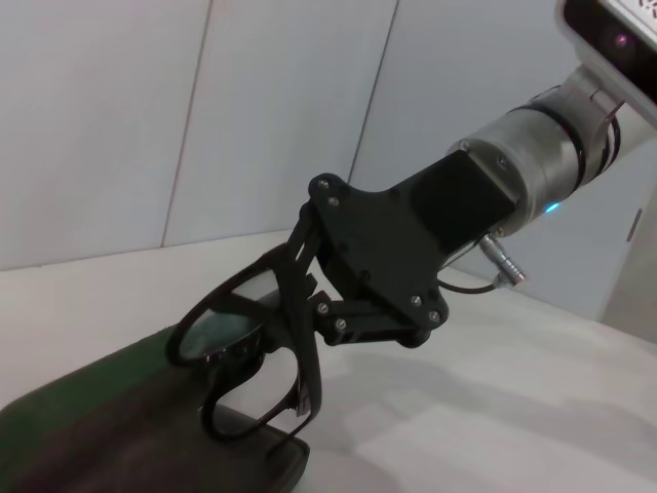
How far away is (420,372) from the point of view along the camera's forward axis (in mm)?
510

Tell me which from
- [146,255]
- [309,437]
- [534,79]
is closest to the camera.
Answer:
[309,437]

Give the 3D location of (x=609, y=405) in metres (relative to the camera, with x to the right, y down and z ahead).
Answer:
(0.250, 0.136, 0.550)

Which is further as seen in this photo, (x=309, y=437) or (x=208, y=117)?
(x=208, y=117)

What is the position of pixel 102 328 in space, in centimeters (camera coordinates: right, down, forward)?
(-15.2, 5.5, 43.6)

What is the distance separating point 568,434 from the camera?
0.471 metres

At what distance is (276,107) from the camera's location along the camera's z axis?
28.31 inches

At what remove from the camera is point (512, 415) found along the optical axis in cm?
47.8

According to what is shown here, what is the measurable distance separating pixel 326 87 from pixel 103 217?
371 mm

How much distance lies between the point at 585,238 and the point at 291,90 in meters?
0.421

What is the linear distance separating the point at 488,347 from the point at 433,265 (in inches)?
13.98

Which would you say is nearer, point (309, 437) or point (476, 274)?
point (309, 437)

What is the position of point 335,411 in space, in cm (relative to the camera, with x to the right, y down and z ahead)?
(0.9, 10.7, 41.1)

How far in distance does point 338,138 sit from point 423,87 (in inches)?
5.46

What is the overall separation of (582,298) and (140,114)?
0.600 metres

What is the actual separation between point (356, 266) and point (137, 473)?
0.432 ft

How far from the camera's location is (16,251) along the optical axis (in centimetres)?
48.0

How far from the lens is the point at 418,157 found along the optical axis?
2.948ft

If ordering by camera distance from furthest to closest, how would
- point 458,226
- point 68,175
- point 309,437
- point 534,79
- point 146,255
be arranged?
1. point 534,79
2. point 146,255
3. point 68,175
4. point 309,437
5. point 458,226

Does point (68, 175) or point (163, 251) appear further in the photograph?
point (163, 251)

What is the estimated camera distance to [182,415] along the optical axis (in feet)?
1.004

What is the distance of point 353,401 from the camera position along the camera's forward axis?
0.431 m

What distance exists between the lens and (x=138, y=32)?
50.5 cm
